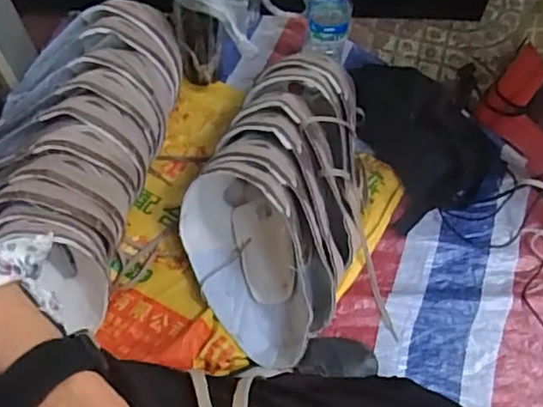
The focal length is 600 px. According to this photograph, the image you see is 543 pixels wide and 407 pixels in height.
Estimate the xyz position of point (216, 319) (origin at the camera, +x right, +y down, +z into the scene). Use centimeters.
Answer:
(-7.1, 15.0, 77.2)

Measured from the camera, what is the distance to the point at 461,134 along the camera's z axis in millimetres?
938

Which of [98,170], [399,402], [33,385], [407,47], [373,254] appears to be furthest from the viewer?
[407,47]

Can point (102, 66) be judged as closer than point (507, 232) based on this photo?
Yes

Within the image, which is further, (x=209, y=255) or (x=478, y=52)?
(x=478, y=52)

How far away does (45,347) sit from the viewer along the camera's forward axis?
0.264 m

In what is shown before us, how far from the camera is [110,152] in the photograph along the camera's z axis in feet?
2.497

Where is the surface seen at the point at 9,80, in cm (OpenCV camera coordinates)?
(-37.8, -17.8, 87.5)

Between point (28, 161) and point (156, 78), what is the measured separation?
23.5cm

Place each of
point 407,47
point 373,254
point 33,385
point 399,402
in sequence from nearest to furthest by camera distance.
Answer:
point 33,385, point 399,402, point 373,254, point 407,47

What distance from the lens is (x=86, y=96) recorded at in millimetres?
771

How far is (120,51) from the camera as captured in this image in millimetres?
846

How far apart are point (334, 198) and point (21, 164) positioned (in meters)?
0.380

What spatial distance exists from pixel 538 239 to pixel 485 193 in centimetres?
10.2

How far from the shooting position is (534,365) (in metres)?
0.801

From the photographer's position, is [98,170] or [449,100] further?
[449,100]

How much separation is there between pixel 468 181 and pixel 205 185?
40.7cm

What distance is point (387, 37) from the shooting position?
1.112 m

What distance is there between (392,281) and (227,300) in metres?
0.242

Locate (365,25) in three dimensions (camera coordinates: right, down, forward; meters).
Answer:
(0.173, -0.326, 1.101)

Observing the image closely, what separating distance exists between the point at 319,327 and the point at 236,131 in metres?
0.275

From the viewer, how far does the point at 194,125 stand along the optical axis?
94.7 cm

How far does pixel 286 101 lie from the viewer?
31.17 inches
